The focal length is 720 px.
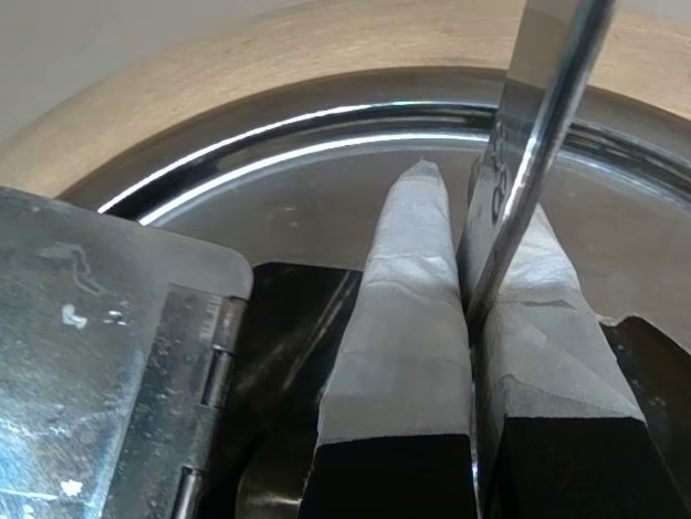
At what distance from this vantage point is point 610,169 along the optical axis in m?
0.170

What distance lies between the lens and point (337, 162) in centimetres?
18.4

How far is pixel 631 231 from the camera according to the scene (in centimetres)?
16.5

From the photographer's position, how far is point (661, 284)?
158 millimetres

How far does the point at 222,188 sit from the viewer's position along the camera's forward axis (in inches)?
7.23

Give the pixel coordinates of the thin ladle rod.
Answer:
(558,31)

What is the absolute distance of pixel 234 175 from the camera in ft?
0.603
